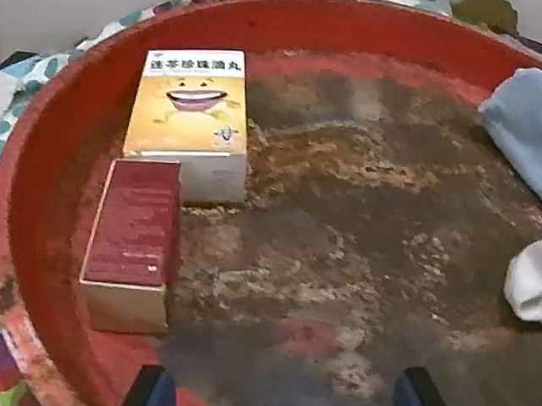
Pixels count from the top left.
A gripper closing on the matching yellow box located at (189, 119) needs an opening of about 5.0 centimeters.
The round red tray located at (377, 230) and the matching yellow box located at (189, 119) sit about 9.4 centimeters from each other.
From the lens, the matching yellow box located at (189, 119) is about 21.6 centimeters away.
The range from the camera to the round red tray located at (377, 230) is 22.4 centimeters.
